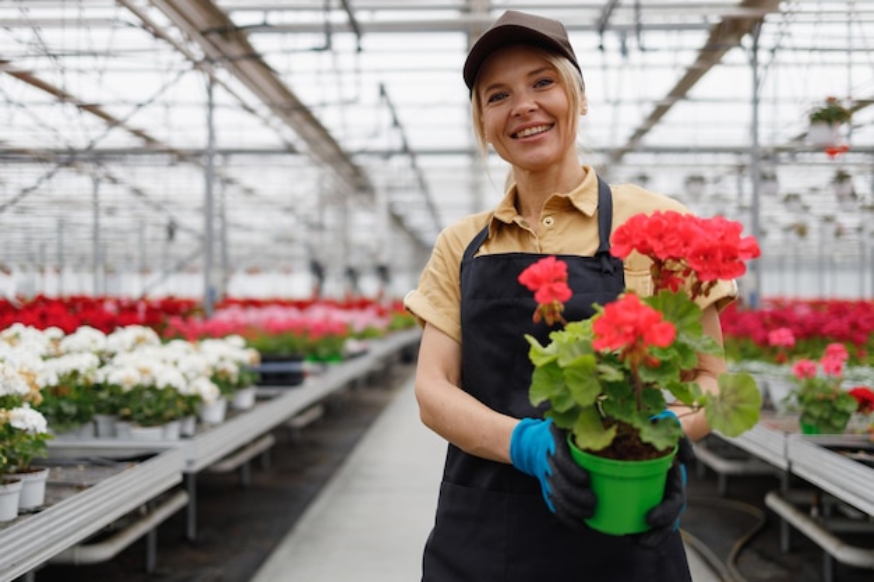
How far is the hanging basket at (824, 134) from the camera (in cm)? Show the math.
Endpoints: (805, 138), (840, 138)
Real size ≈ 25.0 cm
Size in the image = 840 - 805 = 35 px
Focal length ≈ 780 px
Depth = focal length × real size / size in the image = 780 × 25.0 / 35 = 557.1 cm
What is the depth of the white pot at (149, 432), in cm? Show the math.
Endpoints: (130, 432), (163, 433)
Real size ≈ 12.9 cm
Size in the image = √((163 - 130)² + (433 - 432)²) = 33 px
Depth = focal length × real size / size in the image = 780 × 12.9 / 33 = 304.9 cm
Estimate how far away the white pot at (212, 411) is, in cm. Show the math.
Endpoints: (216, 399), (216, 424)
Real size ≈ 11.8 cm
Size in the image = 424 - 399 = 25 px
Depth = focal length × real size / size in the image = 780 × 11.8 / 25 = 368.2 cm
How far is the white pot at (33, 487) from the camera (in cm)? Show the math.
Endpoints: (33, 470), (33, 510)
Real size ≈ 10.8 cm
Size in the image = 510 - 470 = 40 px
Depth = focal length × real size / size in the image = 780 × 10.8 / 40 = 210.6 cm
